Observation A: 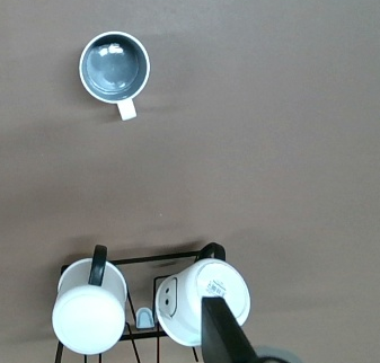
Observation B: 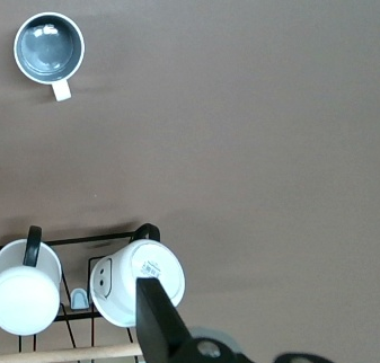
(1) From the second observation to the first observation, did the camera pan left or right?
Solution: Left
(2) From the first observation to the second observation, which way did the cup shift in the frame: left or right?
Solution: Left
